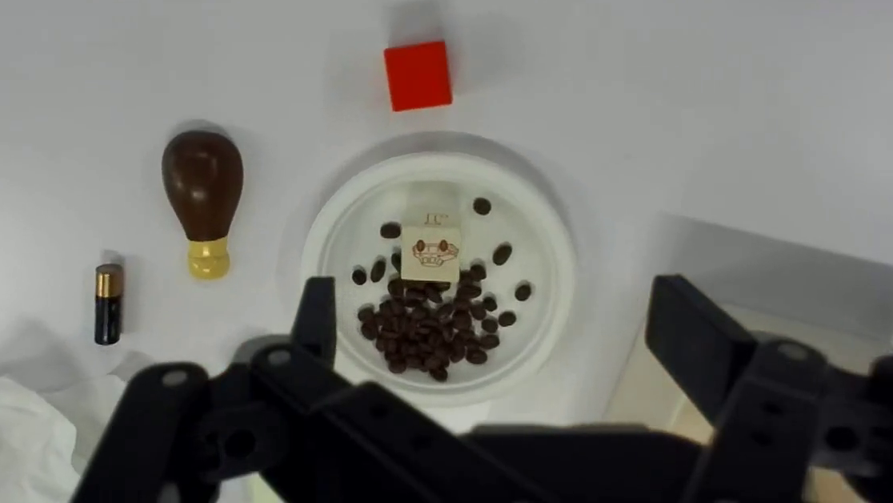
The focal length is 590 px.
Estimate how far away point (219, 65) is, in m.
0.309
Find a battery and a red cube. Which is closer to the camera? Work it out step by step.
Battery: pixel (109, 303), depth ≈ 34.4 cm
Red cube: pixel (419, 76), depth ≈ 27.1 cm
Comparison: 27.1 < 34.4
Closer: red cube
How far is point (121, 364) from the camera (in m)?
0.371
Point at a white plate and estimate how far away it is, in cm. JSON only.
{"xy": [558, 270], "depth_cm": 31.4}
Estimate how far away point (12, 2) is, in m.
0.311
